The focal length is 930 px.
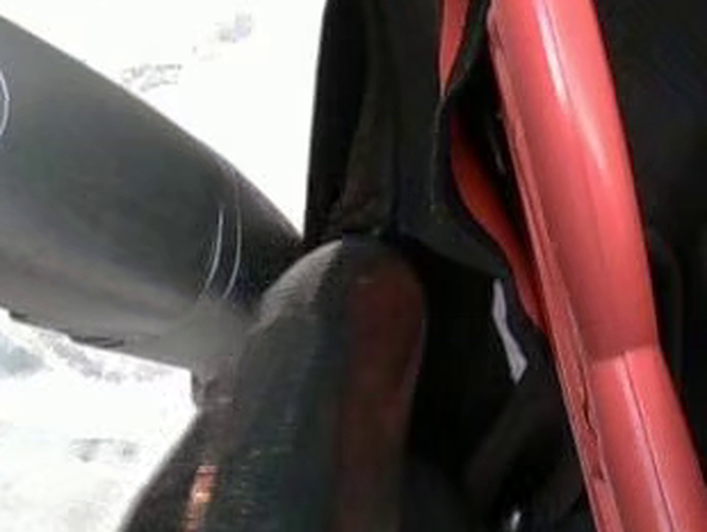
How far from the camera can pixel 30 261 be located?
1.015ft

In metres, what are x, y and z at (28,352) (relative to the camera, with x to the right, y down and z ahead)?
(-0.338, 0.094, 1.023)

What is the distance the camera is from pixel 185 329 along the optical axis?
14.42 inches

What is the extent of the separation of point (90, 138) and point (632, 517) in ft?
0.889

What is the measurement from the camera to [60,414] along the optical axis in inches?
38.51

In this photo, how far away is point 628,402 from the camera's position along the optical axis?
7.6 centimetres

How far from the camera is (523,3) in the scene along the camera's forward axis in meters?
0.084

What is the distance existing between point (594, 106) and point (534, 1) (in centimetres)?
1.1

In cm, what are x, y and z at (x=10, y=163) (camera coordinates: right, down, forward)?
(-10.0, -3.0, 29.4)

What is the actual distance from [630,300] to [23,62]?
0.266m

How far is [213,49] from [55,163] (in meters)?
0.875

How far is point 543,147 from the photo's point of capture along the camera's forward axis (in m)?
0.083

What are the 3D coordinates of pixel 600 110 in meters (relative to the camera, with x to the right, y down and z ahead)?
(0.022, -0.014, 0.082)

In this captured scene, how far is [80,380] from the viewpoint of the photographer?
99.4 cm

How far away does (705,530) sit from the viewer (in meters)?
0.071

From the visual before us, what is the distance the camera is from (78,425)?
0.968 meters

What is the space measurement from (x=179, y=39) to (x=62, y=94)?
34.90 inches
